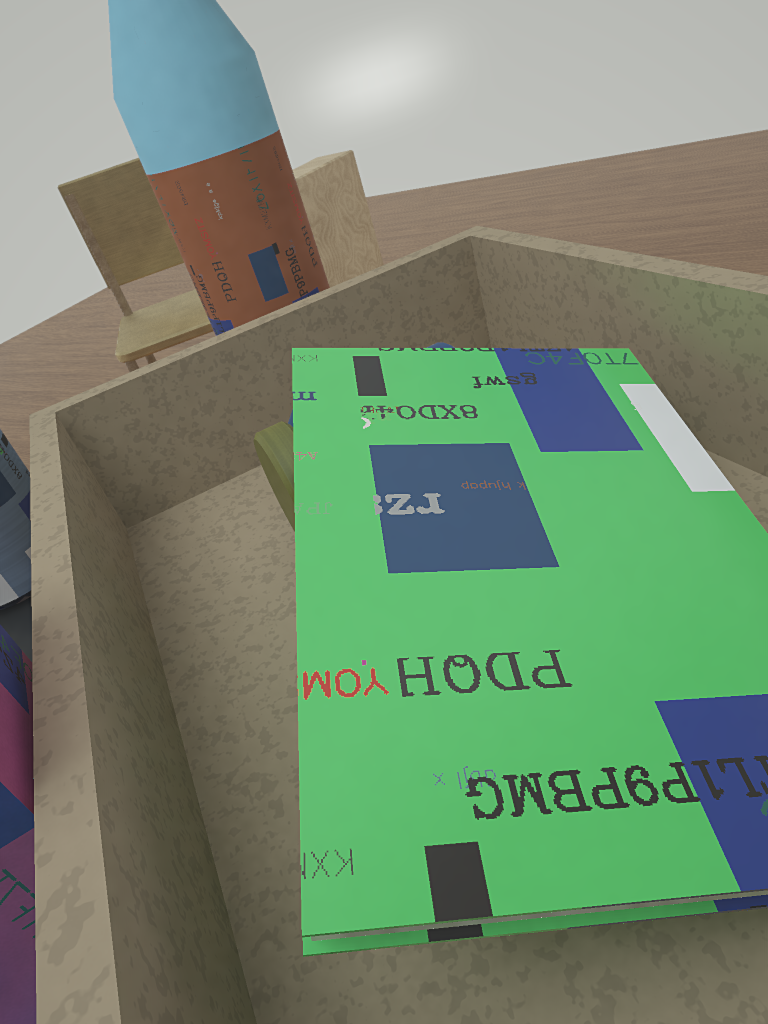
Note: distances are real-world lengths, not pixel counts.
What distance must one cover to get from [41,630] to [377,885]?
11.6 centimetres

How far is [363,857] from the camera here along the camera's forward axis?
122 millimetres

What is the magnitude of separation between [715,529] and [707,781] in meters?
0.081

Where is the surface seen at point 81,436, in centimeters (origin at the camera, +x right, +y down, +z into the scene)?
(-14.9, -3.7, 33.5)

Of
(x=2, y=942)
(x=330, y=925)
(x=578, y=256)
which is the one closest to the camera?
(x=330, y=925)

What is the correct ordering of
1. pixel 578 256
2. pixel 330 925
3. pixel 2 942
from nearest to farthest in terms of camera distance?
pixel 330 925, pixel 2 942, pixel 578 256

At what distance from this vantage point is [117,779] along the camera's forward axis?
149 millimetres

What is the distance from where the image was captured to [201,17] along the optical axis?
32.0cm

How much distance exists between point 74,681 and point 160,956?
0.065 m

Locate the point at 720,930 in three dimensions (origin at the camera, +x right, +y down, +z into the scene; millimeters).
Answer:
(74, 92, 149)

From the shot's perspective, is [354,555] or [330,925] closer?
[330,925]

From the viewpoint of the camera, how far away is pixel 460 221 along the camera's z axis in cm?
378.1

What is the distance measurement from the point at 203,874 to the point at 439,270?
1.027 feet

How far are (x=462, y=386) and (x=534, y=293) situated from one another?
0.432ft

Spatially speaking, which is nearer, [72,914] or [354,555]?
[72,914]

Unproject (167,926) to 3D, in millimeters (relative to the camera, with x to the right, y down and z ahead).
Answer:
(-43, 82, 135)

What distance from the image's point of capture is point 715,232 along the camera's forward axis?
2.625m

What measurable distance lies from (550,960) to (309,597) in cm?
9.8

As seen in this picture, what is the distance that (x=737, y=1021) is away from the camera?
136 mm

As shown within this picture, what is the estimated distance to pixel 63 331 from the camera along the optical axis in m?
4.229

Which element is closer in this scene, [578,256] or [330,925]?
[330,925]

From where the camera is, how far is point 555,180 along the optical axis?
394.4 centimetres

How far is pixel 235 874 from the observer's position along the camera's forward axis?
19.0 centimetres
